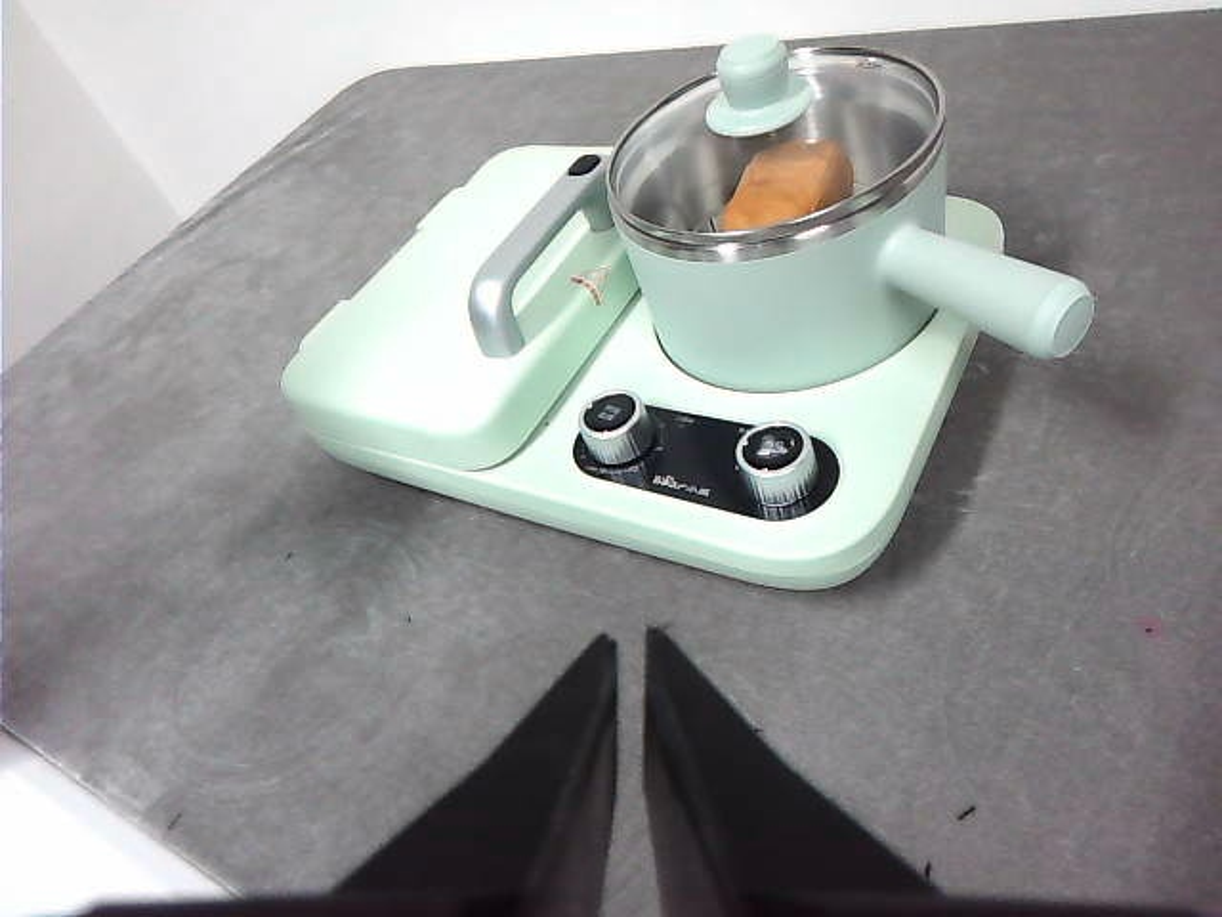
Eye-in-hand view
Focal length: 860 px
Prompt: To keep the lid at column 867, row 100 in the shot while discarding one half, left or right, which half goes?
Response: Left

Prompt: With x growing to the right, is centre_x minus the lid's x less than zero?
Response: Yes

